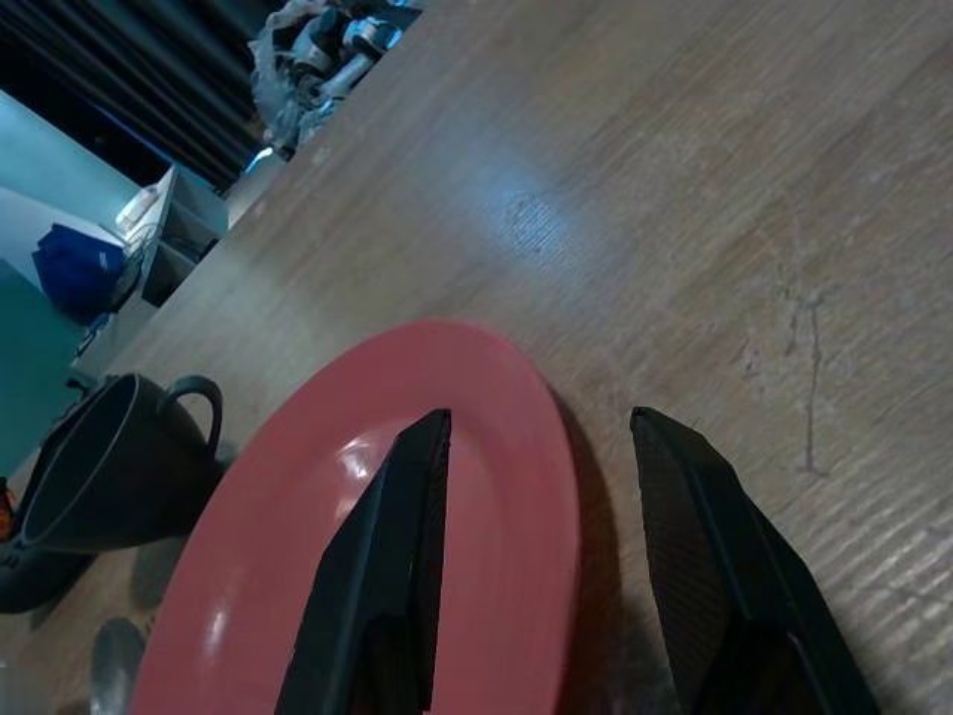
Tell me the coordinates of the dark cup in the camera's frame of reference, where the axes are x right, y down, z forward, in centimetres.
=> (-15.7, 5.4, 27.5)
